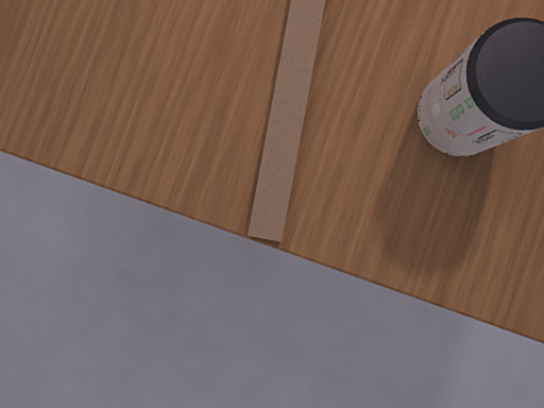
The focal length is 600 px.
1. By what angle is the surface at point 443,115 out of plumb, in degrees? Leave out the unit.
0
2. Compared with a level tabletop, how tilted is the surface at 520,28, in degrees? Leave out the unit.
1
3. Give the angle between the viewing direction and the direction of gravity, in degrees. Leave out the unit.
3
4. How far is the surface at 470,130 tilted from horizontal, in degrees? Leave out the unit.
90
